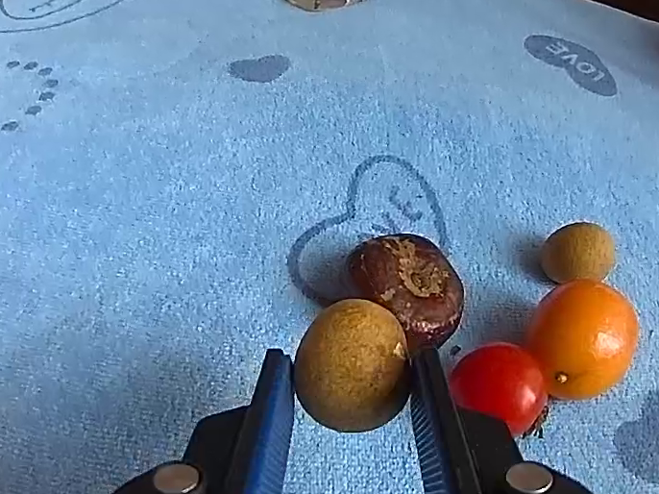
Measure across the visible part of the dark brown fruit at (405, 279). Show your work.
Physical size ≈ 4.0 cm
Edges: (366, 240), (456, 330)
Apparent size = √((456 - 366)² + (330 - 240)²) = 127 px
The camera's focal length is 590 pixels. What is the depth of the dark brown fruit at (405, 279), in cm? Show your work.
Distance = focal length × physical size / apparent size = 590 × 4.0 / 127 = 18.6 cm
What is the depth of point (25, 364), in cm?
15.6
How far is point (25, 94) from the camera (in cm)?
24.9
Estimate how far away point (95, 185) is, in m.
0.215
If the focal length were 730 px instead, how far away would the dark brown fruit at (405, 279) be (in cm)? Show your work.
Distance = focal length × physical size / apparent size = 730 × 4.0 / 127 = 23.0 cm
